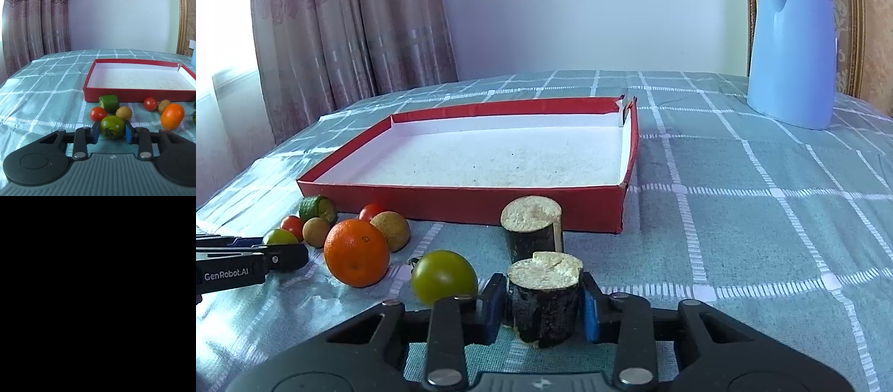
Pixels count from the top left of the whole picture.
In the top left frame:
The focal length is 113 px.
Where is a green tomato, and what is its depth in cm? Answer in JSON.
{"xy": [112, 127], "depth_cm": 13.3}
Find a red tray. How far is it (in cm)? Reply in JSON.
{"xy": [146, 94], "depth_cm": 20.7}
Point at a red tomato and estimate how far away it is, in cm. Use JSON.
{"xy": [98, 113], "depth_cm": 17.1}
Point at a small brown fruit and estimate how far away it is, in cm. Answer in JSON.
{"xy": [123, 113], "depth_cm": 16.9}
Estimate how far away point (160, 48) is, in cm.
104.2
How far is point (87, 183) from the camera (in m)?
0.039
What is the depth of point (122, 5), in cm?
87.1
